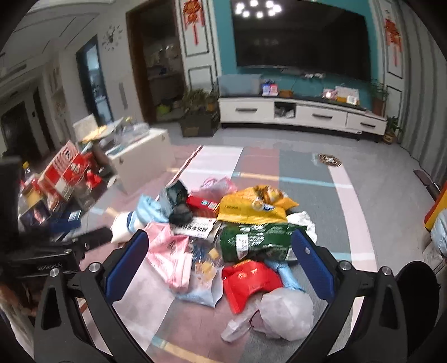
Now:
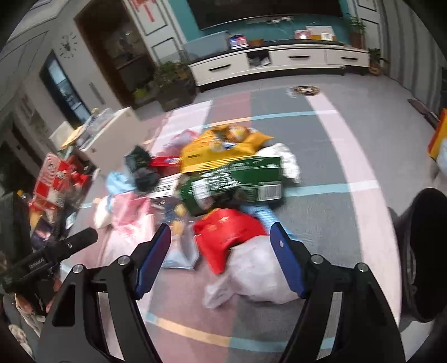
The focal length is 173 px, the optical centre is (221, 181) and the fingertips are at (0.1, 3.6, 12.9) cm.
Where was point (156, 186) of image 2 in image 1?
[189, 224]
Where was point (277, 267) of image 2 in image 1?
[298, 313]
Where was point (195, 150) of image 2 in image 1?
[235, 203]
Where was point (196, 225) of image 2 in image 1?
[224, 269]
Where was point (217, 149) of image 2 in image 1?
[256, 208]
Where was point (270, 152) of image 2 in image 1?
[296, 218]
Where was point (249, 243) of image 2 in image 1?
[277, 294]
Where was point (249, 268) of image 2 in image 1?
[274, 312]
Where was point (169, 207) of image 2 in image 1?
[196, 245]
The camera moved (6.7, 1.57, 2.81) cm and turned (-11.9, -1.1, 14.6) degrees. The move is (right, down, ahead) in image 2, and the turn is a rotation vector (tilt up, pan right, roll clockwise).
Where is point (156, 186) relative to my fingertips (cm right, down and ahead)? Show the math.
In image 1: (189, 224)
Lens distortion: small
With the camera's turn undone = (189, 224) rotated by (11.9, 1.1, -14.6) degrees = (200, 193)
Shift in x = 200 − 156 = 44 px
Pixels from centre = 200 − 221 = -21 px
Depth = (focal length × move right − pixels from centre × move ahead) ÷ shift = (173 × 6.7 − (-21) × 2.81) ÷ 44 = (1159.1 − (-59.01)) ÷ 44 = 1218.11 ÷ 44 = 27.7 cm
Right of the camera ≈ -11.0 cm
Down from the camera ≈ 0.9 cm
From the fingertips = (right, down, depth) − fingertips = (-11.0, 0.9, 27.7) − (0.1, 3.6, 12.9) = (-11.1, -2.7, 14.8) cm
Between the fingers? no
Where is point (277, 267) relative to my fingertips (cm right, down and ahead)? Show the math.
In image 1: (298, 313)
Lens distortion: too large to triangulate
Depth by eye ≈ 12.3 cm
Right of the camera ≈ 4.6 cm
Down from the camera ≈ 7.0 cm
From the fingertips = (right, down, depth) − fingertips = (4.6, 7.0, 12.3) − (0.1, 3.6, 12.9) = (4.5, 3.4, -0.6) cm
Between the fingers? no
